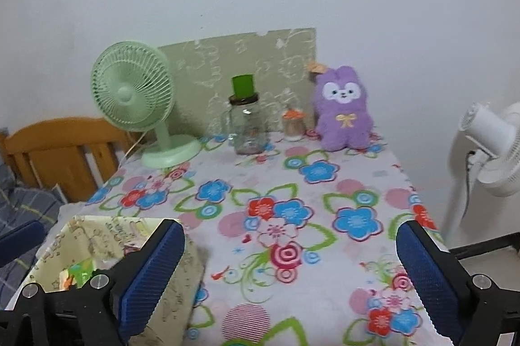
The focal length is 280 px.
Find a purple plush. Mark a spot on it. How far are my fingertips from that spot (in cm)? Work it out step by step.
Where the fingertips would meet: pixel (291, 222), depth ≈ 12.9 cm
Purple plush: pixel (345, 123), depth ≈ 63.5 cm
Ahead = object depth - fingertip depth = 63.5 - 12.9 = 50.6 cm
Right of the fingertips ≈ 12.9 cm
Down from the fingertips ≈ -9.0 cm
Distance = sqrt(ahead^2 + right^2 + down^2) = sqrt(50.6^2 + 12.9^2 + (-9.0)^2) = 53.0 cm
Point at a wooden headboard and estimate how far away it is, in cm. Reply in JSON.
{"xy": [49, 147], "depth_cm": 79.9}
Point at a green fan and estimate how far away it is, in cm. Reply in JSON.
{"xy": [132, 86], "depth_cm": 51.5}
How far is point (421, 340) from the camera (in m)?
0.23
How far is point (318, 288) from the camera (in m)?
0.32
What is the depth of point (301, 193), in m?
0.51
